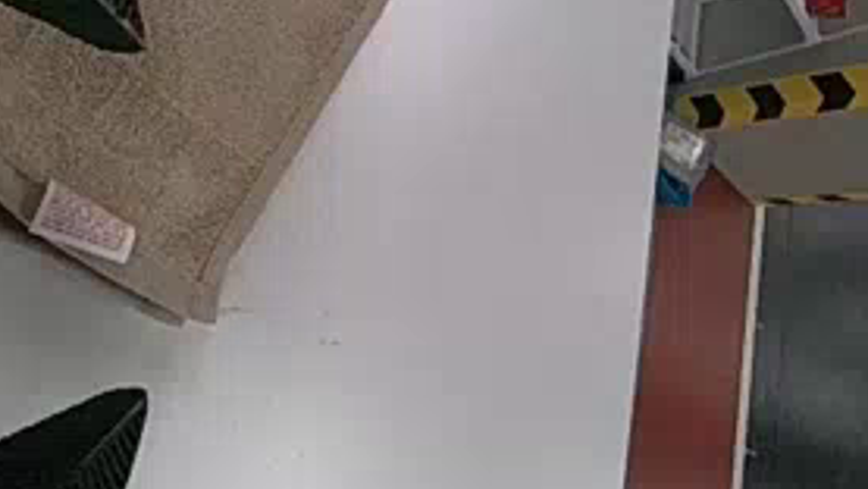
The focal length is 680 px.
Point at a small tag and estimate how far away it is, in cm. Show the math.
Position in the image: (73, 224)
Opposite edges: (76, 249), (96, 204)
Apparent span = √((96 - 76)² + (249 - 204)²) = 49 px
True span ≈ 1.5 cm
Depth = focal length × true span / apparent span = 680 × 1.5 / 49 = 20.8 cm
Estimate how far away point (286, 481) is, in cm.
27.7
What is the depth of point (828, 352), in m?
3.491
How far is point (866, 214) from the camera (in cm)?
420.2
